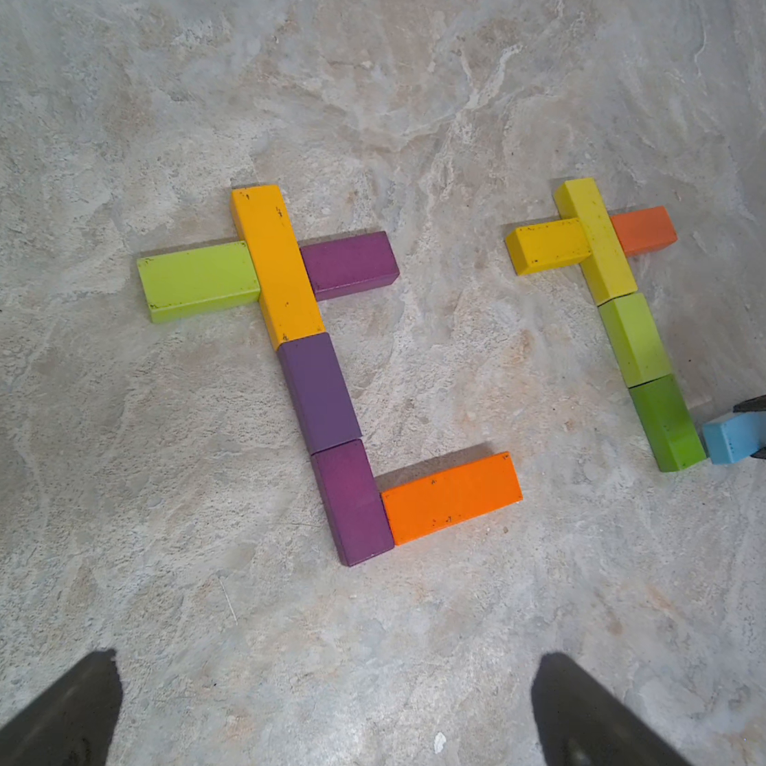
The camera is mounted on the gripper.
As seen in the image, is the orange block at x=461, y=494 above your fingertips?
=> Yes.
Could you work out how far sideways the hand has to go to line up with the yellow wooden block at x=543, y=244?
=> About 147mm to the right.
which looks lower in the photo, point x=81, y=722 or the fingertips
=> Point x=81, y=722 is lower in the photo.
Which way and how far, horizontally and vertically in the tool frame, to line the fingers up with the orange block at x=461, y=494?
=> The gripper should go 73mm to the right and 71mm down.
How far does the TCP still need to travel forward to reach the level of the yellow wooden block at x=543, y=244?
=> 269mm ahead.
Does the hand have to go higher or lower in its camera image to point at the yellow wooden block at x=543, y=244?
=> Needs to go up.
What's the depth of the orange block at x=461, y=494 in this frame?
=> I'd estimate 261mm.
